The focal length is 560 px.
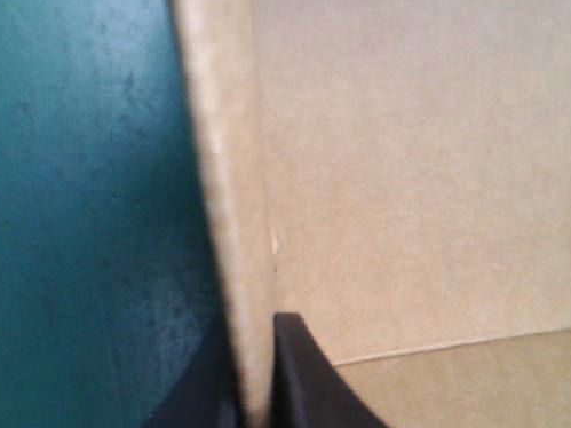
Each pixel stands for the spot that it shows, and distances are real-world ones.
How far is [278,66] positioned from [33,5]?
3.55 inches

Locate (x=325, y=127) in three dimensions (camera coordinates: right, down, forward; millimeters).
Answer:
(14, -30, 199)

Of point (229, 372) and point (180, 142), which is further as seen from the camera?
point (180, 142)

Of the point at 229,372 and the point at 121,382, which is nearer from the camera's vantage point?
the point at 229,372

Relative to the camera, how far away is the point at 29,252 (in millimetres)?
206

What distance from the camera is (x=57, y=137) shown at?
0.203 metres

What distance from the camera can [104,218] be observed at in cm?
21.1

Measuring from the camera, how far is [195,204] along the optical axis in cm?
22.0

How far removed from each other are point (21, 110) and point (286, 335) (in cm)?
14.8

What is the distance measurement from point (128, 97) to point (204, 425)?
0.514 ft

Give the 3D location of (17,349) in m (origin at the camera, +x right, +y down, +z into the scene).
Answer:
(-0.101, 0.051, 0.210)

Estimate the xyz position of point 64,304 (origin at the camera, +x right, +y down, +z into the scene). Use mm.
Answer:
(-84, 35, 212)

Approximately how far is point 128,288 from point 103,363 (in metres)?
0.031

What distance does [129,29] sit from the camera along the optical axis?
0.205 metres

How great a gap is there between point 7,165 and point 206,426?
161 millimetres

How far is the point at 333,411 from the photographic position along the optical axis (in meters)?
0.080

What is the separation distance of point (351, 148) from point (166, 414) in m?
0.139

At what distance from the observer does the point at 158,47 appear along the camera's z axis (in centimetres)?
20.8

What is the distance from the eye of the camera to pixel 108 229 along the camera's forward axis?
21.2 centimetres

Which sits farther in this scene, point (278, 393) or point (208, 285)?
point (208, 285)

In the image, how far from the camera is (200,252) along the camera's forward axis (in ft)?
0.730
